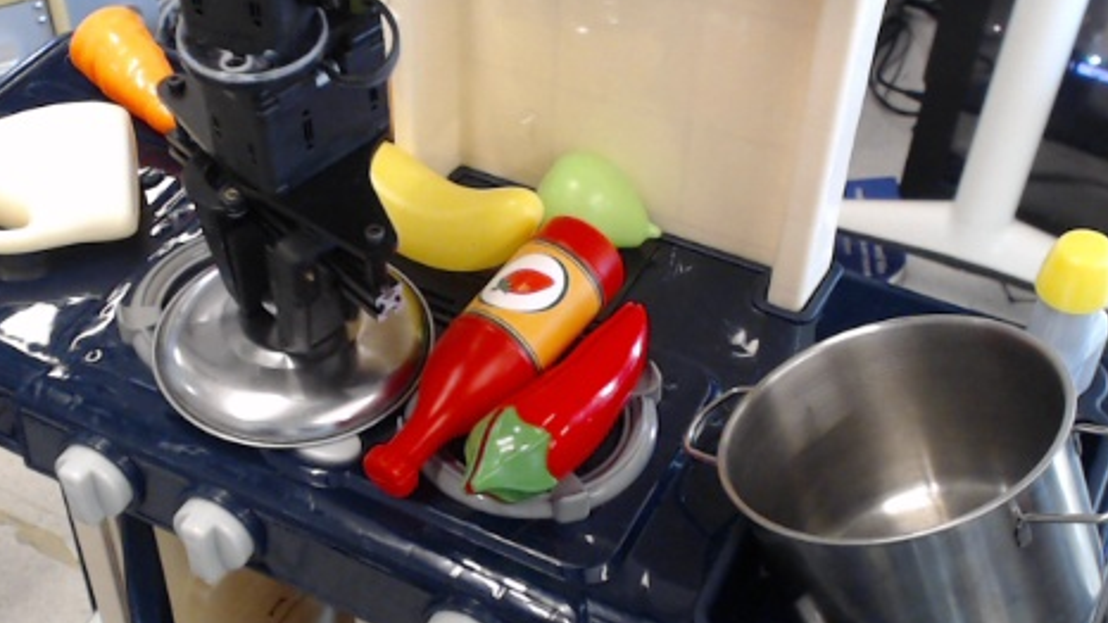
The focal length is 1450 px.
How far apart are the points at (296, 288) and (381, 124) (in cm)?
5.4
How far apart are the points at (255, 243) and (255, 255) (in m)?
0.005
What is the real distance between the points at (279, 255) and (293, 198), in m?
0.02
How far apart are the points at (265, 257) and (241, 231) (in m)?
0.02
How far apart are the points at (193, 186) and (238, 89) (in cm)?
6.8
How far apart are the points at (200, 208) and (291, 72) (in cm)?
7.9
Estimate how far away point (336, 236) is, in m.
0.40
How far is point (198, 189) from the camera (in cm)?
43.4
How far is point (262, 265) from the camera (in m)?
0.46
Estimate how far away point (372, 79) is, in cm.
40.7
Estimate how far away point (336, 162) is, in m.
0.42
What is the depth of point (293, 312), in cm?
42.9
